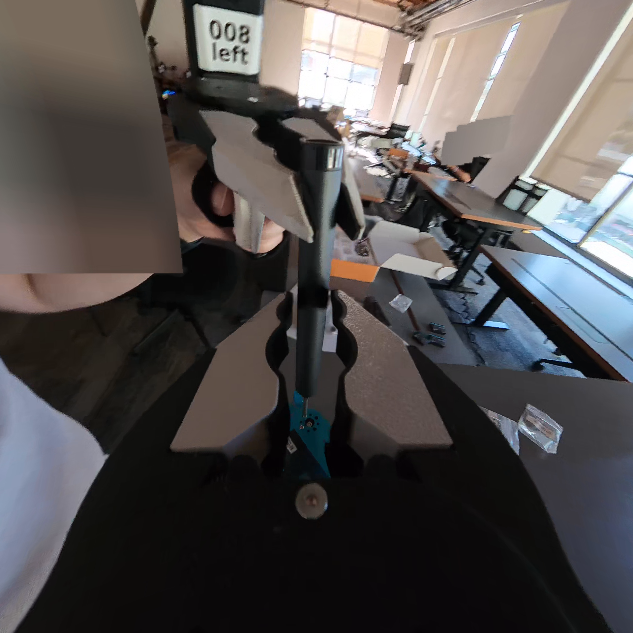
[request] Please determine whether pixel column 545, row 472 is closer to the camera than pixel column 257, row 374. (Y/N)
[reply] N.
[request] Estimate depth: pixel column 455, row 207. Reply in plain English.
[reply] Its depth is about 7.2 feet.
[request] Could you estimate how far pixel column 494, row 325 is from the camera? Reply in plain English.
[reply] It's 7.5 feet away.
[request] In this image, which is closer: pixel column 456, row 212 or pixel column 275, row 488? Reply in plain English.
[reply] Looks like pixel column 275, row 488.
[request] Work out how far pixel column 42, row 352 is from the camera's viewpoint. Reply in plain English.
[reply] Its depth is about 4.6 feet.
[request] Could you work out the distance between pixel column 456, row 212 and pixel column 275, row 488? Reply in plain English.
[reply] approx 8.4 feet
